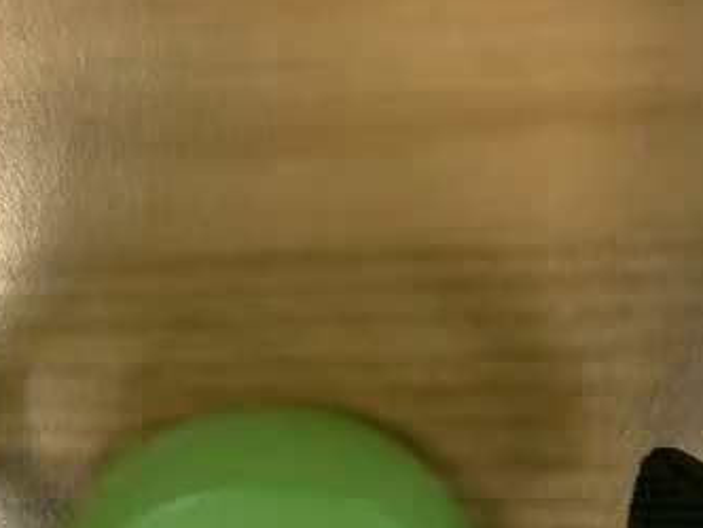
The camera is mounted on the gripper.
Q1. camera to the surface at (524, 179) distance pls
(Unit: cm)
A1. 9.9 centimetres

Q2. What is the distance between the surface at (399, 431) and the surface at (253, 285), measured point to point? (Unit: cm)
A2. 2.6 centimetres

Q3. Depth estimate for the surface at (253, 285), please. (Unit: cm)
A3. 10.0 centimetres

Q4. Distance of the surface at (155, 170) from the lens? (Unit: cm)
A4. 9.5 centimetres

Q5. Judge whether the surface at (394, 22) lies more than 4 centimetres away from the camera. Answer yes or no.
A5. yes

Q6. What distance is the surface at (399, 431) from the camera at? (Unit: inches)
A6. 4.2 inches

